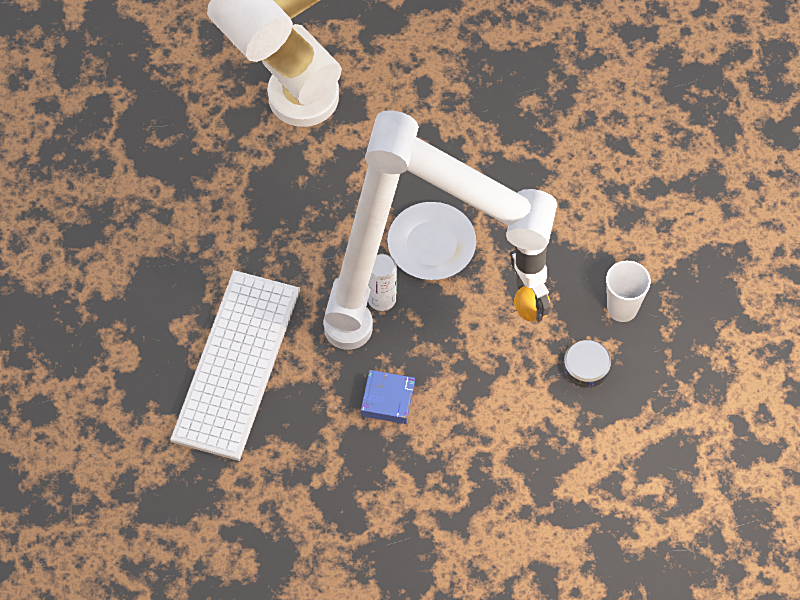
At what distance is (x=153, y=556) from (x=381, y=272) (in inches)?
25.42

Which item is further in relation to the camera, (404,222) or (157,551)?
(404,222)

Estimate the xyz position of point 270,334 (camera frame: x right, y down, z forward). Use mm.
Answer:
(-237, 63, 3907)

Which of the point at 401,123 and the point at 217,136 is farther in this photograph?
the point at 217,136

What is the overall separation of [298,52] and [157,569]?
97.9cm

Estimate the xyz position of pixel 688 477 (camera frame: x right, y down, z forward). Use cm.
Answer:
(51.4, 31.6, 380.1)

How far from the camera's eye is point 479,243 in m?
4.014

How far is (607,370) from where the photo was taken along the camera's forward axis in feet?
12.661

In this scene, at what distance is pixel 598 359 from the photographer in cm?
386.7

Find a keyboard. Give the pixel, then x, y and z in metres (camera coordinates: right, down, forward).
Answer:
(235,365), at (-0.299, 0.119, 3.878)

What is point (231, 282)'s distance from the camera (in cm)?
395.8

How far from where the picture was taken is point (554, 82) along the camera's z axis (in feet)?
13.704

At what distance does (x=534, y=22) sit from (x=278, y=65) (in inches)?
23.29

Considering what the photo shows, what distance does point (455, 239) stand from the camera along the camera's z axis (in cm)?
401.3

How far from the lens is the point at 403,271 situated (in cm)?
398.6

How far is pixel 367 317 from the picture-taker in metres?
3.903

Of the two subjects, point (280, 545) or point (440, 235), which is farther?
point (440, 235)

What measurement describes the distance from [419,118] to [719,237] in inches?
24.49
